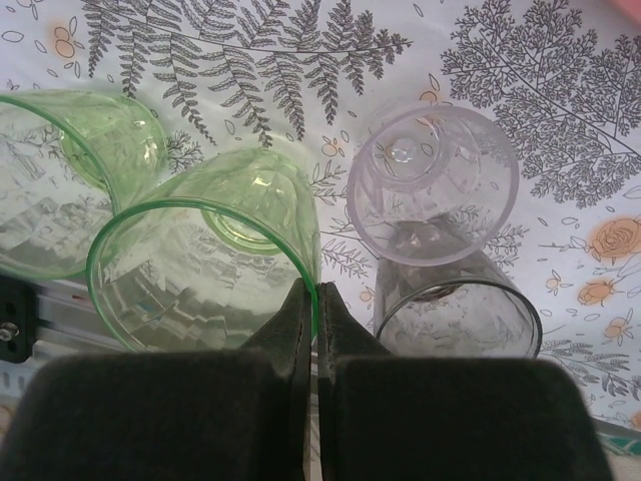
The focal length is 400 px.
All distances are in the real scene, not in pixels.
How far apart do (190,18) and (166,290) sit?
128 millimetres

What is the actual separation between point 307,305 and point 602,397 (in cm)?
29.7

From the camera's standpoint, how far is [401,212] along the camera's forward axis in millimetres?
227

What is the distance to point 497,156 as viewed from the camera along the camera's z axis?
0.689 ft

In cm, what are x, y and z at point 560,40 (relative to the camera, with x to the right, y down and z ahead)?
(11.2, -9.4, 18.4)

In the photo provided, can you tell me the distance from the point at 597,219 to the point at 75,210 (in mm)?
307

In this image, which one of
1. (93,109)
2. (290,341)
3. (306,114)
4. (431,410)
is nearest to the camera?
(431,410)

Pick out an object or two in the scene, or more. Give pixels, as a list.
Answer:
- pale lilac glass (431, 184)
- smoky glass (456, 312)
- green glass (201, 272)

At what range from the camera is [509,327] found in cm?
17.2

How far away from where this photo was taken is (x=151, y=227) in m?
0.156

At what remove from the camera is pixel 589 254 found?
238mm

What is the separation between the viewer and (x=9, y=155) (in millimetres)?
220

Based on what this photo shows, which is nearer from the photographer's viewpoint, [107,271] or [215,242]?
[107,271]

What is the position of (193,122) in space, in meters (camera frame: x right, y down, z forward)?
(-0.068, -0.062, 0.208)

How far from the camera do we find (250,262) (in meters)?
0.192

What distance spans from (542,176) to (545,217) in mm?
26

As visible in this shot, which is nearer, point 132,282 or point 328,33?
point 132,282

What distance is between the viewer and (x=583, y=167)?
0.213m
